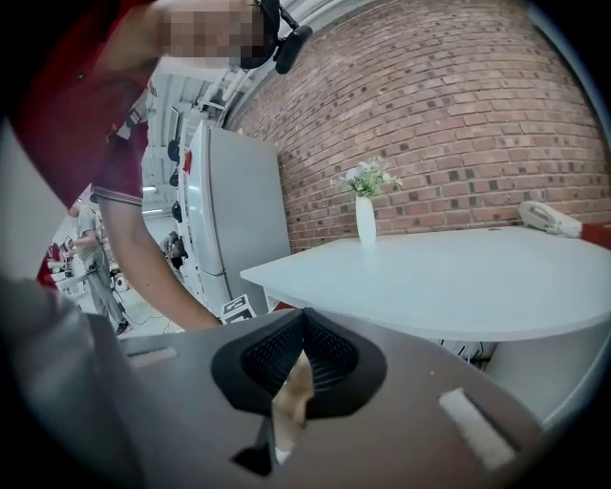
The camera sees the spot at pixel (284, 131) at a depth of 0.977 metres.
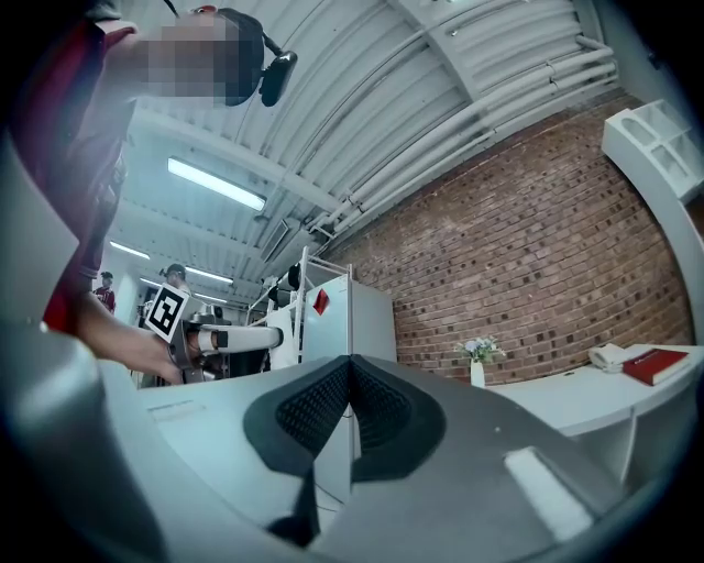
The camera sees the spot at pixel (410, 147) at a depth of 1.176 metres.
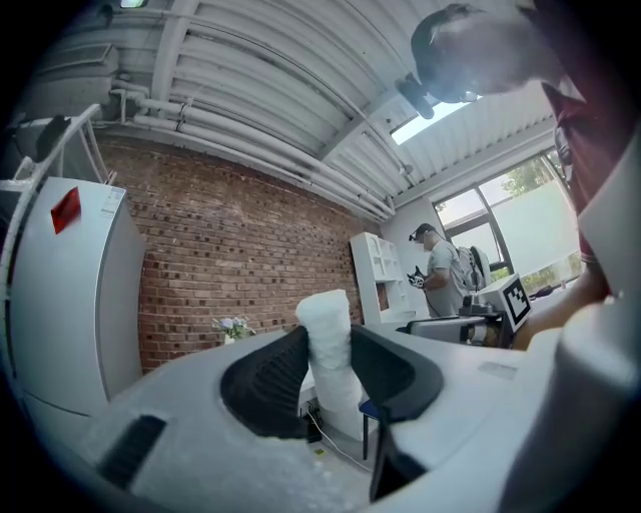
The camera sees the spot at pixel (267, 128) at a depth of 1.352 metres.
